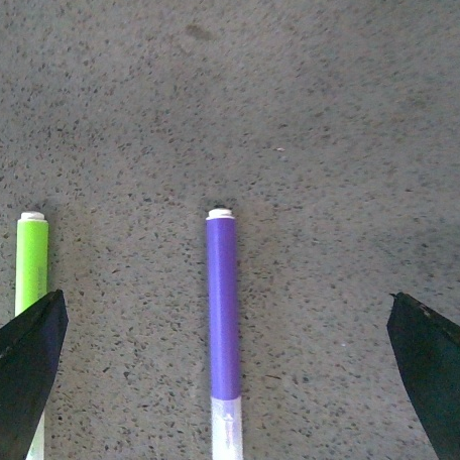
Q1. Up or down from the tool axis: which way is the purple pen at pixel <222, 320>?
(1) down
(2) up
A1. 1

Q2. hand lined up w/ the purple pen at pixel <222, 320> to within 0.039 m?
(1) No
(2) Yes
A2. 1

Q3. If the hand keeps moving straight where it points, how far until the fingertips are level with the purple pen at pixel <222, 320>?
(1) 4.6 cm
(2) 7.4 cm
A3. 2

